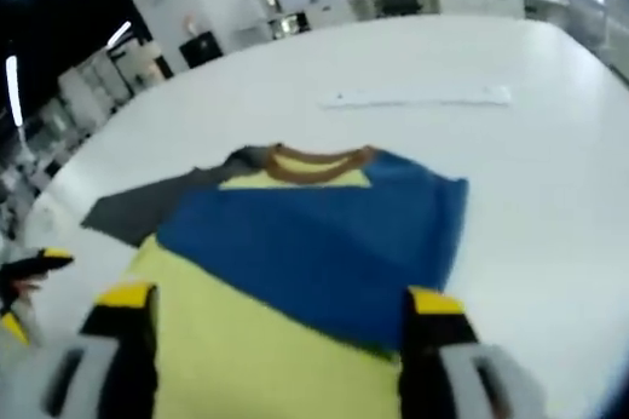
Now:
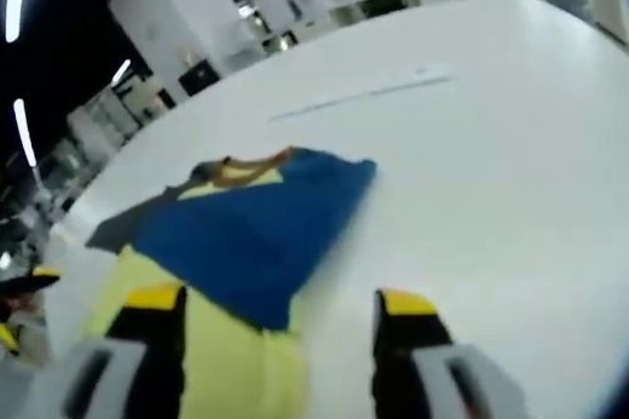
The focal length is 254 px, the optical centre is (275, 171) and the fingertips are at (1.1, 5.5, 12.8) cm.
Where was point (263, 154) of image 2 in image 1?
[328, 148]
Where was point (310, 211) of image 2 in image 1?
[415, 227]
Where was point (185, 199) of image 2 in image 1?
[232, 189]
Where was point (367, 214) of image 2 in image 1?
[465, 235]
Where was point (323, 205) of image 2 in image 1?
[424, 222]
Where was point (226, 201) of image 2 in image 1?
[296, 200]
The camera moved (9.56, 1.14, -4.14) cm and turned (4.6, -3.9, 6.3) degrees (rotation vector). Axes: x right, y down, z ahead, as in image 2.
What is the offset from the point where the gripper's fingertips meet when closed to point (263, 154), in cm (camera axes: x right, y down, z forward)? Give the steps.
Same point in image 1: (328, 148)
Lens distortion: small
Without the rotation = (328, 148) rotated by (-4.6, 3.9, -6.3) degrees = (344, 162)
Parallax in x = 344 - 263 = 81 px
Pixels from centre = 344 - 275 = 69 px
Depth = (focal length * move right - pixels from centre * move ahead) / parallax = (254 * 9.56 - 69 * (-4.14)) / 81 = (2428.24 - (-285.66)) / 81 = 2713.9 / 81 = 33.5 cm
Right of the camera = (x - centre x) * depth / focal length = (263 - 275) * 33.5 / 254 = -1.6 cm
Down from the camera = (y - centre y) * depth / focal length = (154 - 171) * 33.5 / 254 = -2.2 cm
Offset = (right, down, depth) - fingertips = (-1.6, -2.2, 33.5) - (1.1, 5.5, 12.8) = (-2.7, -7.7, 20.7) cm
Between the fingers? no
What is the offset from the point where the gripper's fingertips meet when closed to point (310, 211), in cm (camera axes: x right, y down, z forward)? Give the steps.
Same point in image 1: (415, 227)
Lens distortion: too large to triangulate
Depth ≈ 20.2 cm
Right of the camera = (x - centre x) * depth / focal length = (310 - 275) * 20.2 / 254 = 2.8 cm
Down from the camera = (y - centre y) * depth / focal length = (211 - 171) * 20.2 / 254 = 3.2 cm
Offset = (right, down, depth) - fingertips = (2.8, 3.2, 20.2) - (1.1, 5.5, 12.8) = (1.7, -2.3, 7.4) cm
Between the fingers? no
